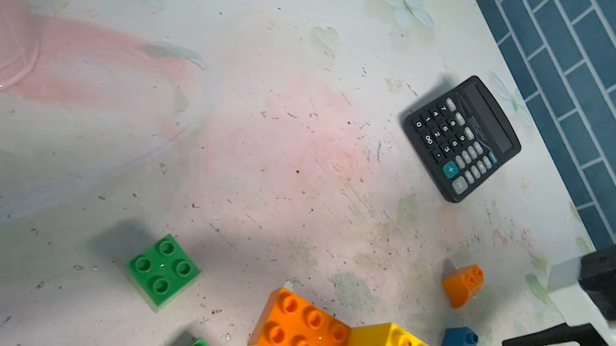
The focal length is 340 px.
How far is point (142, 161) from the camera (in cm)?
26.4
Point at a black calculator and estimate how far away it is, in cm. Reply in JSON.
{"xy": [463, 136], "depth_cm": 43.7}
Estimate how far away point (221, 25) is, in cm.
34.0
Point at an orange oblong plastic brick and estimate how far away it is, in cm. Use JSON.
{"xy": [463, 284], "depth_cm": 35.1}
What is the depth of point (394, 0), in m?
0.503
